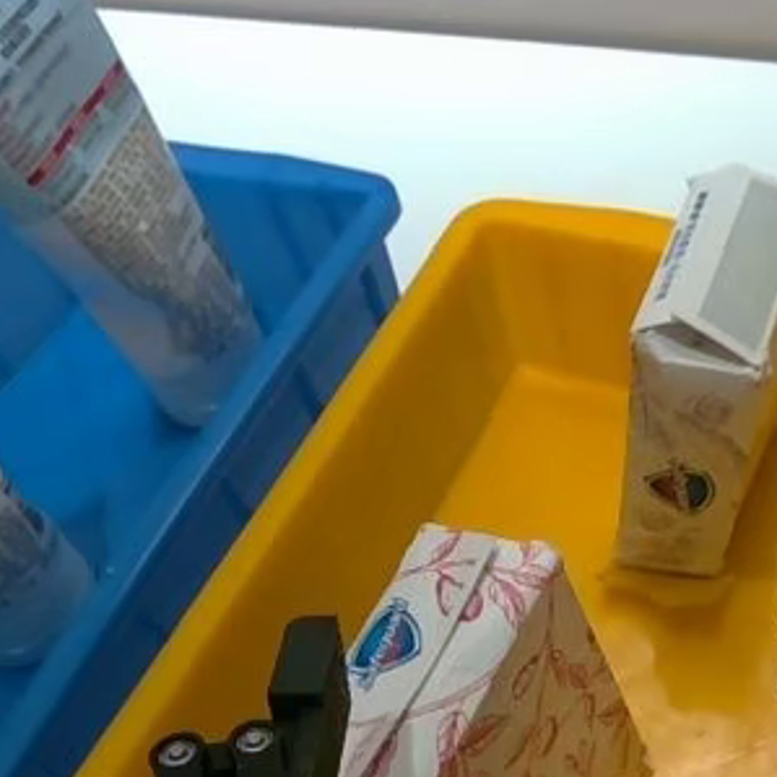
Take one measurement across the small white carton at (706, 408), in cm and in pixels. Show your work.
Actual size ≈ 11.9 cm
Opposite edges: (683, 573), (741, 167)
Size in the image = √((741 - 683)² + (573 - 167)²) = 410 px
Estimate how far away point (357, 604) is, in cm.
31.4
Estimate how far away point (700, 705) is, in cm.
29.9
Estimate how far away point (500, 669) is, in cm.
19.6
